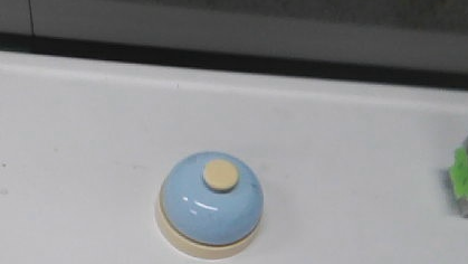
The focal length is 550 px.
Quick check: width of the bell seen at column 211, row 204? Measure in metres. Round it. 0.06 m
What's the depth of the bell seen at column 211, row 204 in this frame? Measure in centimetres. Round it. 30 cm
